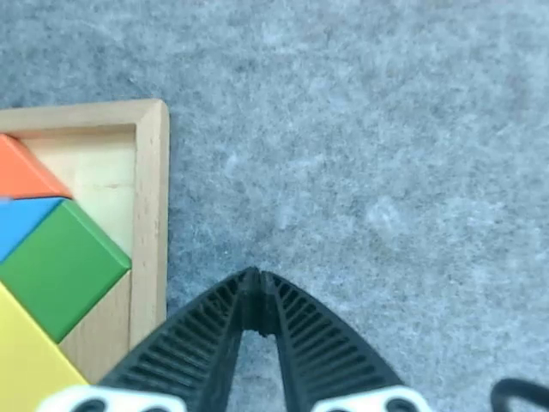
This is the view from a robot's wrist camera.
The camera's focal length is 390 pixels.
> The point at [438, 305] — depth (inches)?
About 5.2 inches.
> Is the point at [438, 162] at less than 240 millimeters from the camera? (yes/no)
Yes.
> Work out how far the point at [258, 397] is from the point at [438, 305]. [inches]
About 2.7 inches.
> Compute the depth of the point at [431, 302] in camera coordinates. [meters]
About 0.131 meters.
